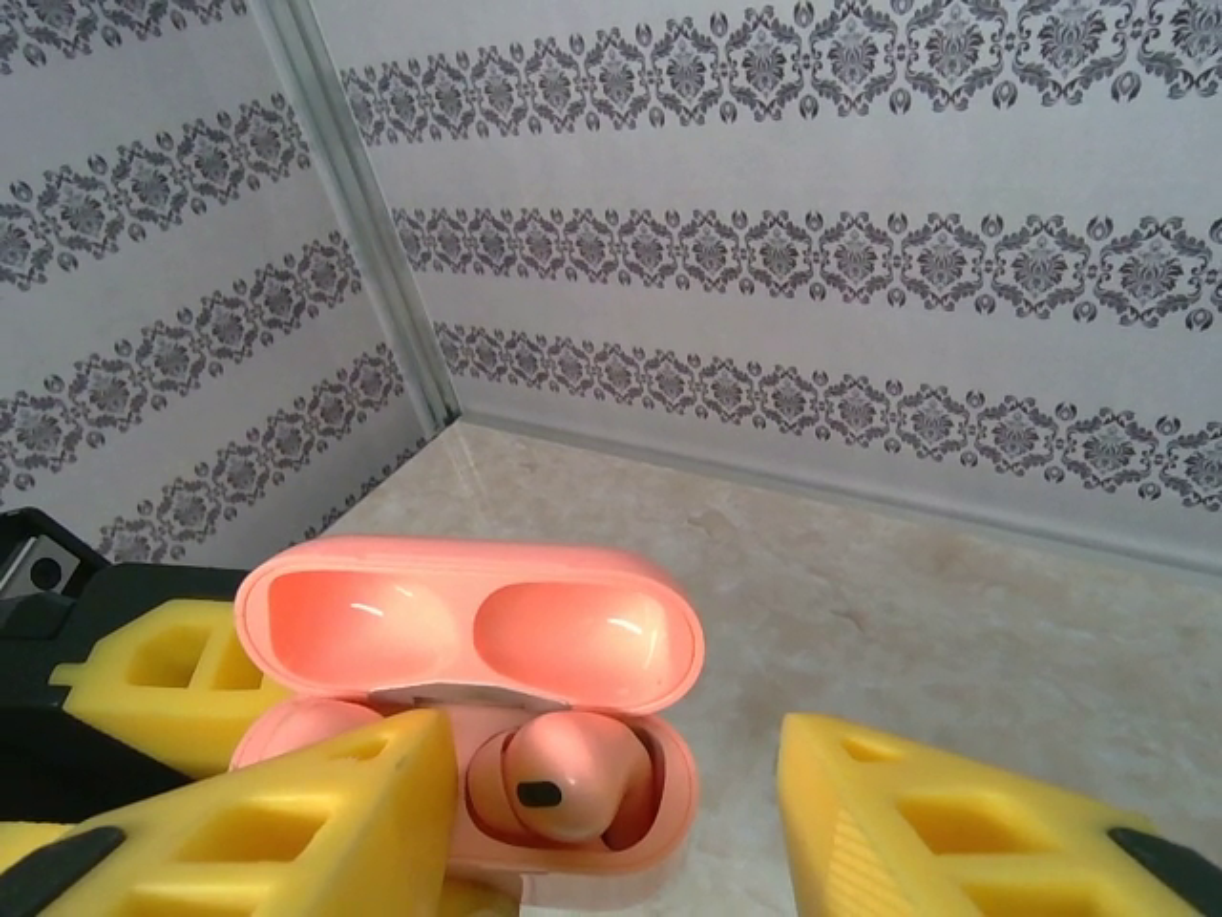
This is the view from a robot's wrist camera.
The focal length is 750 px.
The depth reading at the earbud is 0.086 m.
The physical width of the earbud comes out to 0.015 m.
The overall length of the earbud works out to 0.023 m.
